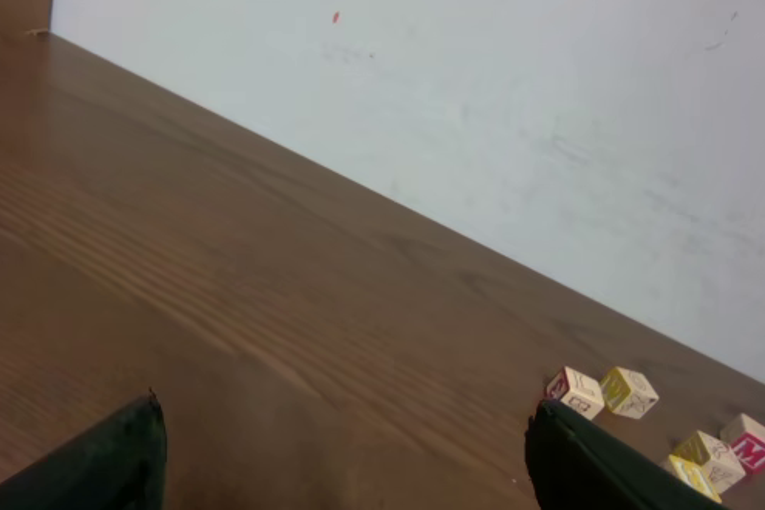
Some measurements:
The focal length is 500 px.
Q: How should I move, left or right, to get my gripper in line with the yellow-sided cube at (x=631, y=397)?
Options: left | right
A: right
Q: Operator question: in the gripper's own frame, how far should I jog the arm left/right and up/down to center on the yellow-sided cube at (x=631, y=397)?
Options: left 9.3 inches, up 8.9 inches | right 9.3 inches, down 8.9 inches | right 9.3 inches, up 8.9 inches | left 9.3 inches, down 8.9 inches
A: right 9.3 inches, down 8.9 inches
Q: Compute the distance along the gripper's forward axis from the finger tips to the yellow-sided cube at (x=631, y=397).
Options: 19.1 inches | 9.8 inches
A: 9.8 inches
